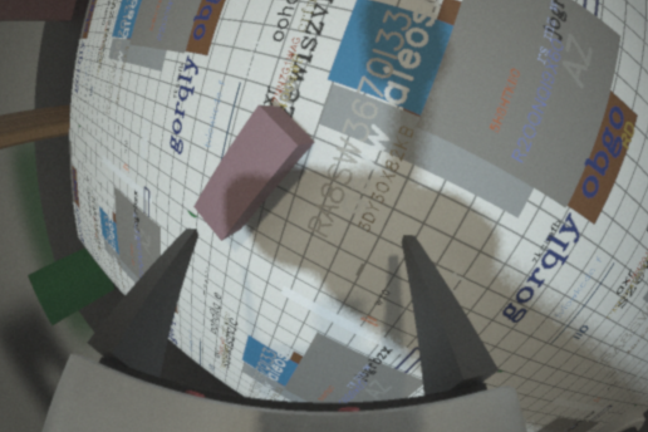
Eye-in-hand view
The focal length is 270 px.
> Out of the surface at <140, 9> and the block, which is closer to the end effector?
The block
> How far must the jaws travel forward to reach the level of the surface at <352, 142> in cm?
Approx. 4.8 cm
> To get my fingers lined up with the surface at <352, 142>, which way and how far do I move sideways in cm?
2.7 cm to the right
